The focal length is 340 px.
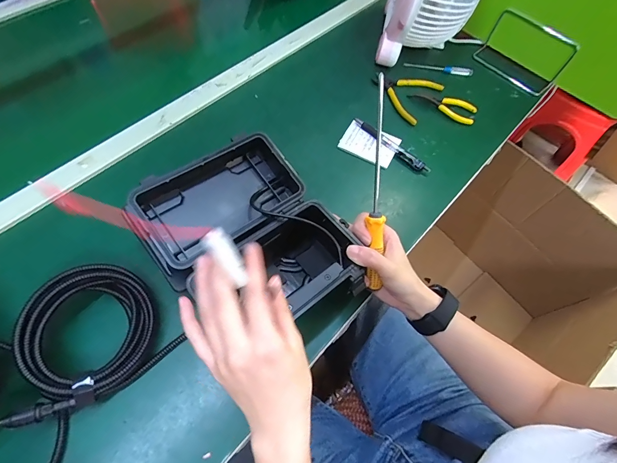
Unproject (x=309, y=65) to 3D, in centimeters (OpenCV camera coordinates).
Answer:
(0.2, -29.4, 59.6)

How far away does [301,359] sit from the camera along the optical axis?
0.915 feet

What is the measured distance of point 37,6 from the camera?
0.657 metres

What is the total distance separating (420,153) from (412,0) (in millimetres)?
233

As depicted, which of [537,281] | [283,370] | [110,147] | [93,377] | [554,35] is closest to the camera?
[283,370]

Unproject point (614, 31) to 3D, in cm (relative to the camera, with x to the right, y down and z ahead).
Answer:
(41.6, -27.1, 45.8)

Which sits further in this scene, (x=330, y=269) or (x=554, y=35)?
(x=554, y=35)

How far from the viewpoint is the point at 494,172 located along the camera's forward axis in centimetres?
94.1

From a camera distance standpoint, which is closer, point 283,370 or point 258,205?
point 283,370

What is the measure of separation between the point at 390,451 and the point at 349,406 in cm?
15.6

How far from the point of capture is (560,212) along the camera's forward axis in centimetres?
84.8

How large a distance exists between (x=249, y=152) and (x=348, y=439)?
1.452 ft

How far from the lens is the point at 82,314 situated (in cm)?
39.7

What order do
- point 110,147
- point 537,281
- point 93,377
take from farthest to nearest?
1. point 537,281
2. point 110,147
3. point 93,377

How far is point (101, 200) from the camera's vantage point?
49.8cm

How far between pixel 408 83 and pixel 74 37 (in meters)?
0.892

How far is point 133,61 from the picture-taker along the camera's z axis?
103.6 cm

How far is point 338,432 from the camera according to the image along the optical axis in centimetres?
50.8

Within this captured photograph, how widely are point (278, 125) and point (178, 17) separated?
67.5 cm

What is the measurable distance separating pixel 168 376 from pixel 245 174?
0.248 meters

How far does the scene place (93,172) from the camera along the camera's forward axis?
0.488 meters

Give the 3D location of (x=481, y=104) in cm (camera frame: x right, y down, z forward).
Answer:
(31.3, -23.0, 60.9)

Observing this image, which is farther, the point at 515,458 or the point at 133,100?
the point at 133,100
